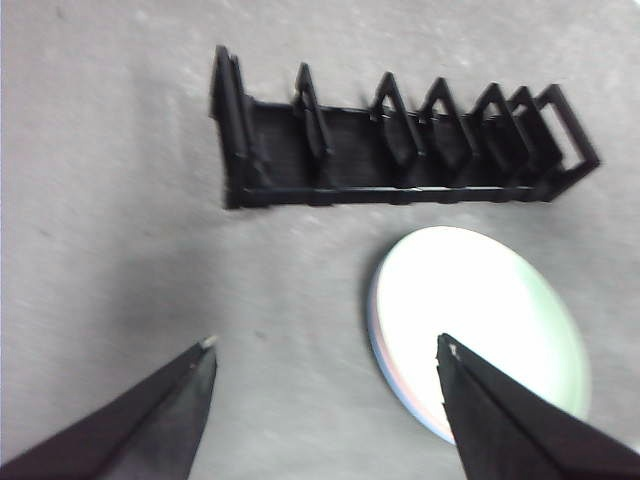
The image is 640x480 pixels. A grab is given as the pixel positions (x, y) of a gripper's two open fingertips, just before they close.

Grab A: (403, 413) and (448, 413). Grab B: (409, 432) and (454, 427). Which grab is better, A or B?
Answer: B

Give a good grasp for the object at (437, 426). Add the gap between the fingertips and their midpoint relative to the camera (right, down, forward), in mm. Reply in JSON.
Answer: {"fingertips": [[415, 436], [435, 392]], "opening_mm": 42, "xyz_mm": [81, 142, 374]}

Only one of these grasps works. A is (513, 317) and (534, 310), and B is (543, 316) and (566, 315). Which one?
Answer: B

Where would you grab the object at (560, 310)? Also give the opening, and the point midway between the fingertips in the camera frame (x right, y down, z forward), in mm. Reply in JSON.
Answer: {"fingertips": [[540, 329], [573, 311]], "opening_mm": 54, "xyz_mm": [233, 81, 464]}

